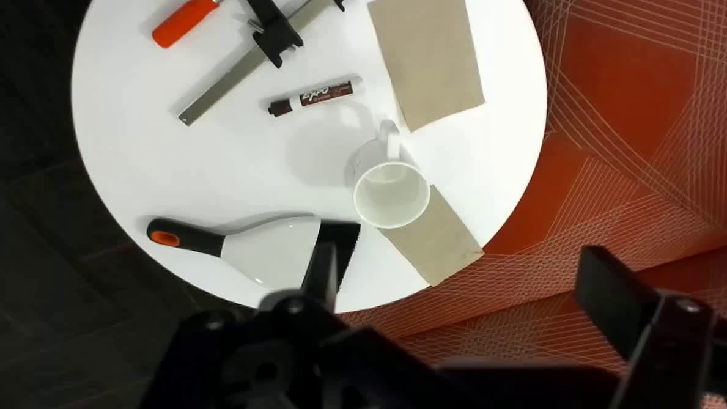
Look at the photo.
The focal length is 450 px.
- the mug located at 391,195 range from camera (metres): 0.62
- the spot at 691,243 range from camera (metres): 1.09
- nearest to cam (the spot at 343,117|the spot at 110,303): spot at 343,117
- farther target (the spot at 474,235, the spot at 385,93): spot at 474,235
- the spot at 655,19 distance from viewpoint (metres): 0.80
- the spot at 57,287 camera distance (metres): 1.54
